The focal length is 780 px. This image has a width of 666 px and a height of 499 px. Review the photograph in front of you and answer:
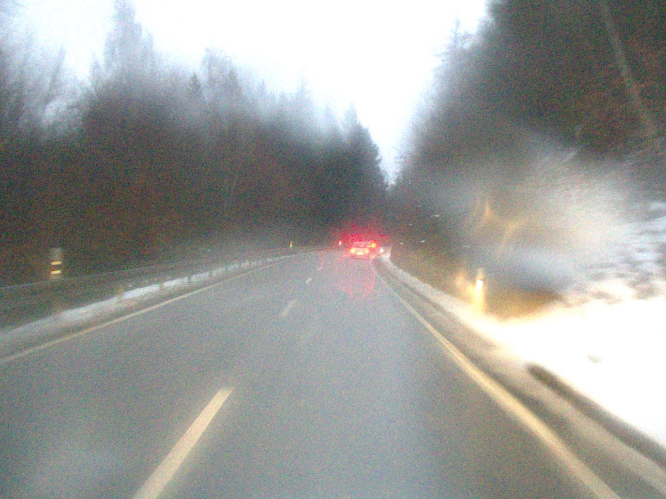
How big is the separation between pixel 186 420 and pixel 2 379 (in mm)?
2991

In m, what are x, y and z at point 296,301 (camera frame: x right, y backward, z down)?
(-0.93, -20.12, 1.27)

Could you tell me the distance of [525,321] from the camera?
13.3 metres

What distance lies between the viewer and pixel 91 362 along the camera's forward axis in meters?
9.67

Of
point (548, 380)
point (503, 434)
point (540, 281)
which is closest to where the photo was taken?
point (503, 434)

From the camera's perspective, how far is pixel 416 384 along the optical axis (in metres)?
8.72

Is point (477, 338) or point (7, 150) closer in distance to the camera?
point (477, 338)

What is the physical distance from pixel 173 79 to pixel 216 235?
10.00m

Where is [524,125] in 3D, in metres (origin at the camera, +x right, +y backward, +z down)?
(9.15, -36.85, -5.66)

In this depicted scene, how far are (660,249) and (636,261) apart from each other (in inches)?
17.0

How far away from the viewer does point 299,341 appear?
39.6ft

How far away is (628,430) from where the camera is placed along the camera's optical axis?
6319 mm

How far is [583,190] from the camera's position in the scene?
2346 cm

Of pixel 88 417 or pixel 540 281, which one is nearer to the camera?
pixel 88 417

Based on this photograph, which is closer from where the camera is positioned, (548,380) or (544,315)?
(548,380)

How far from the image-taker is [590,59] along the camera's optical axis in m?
19.8

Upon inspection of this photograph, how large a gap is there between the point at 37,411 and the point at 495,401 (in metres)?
4.28

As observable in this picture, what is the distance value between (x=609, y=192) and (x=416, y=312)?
7.16 m

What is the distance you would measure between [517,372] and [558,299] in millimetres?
4249

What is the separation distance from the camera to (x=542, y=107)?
32123mm

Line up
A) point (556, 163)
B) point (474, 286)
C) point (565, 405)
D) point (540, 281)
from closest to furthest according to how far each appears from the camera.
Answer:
point (565, 405), point (540, 281), point (474, 286), point (556, 163)

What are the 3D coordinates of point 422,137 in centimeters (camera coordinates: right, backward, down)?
(630, -5480, -756)

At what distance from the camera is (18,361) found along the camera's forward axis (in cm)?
988
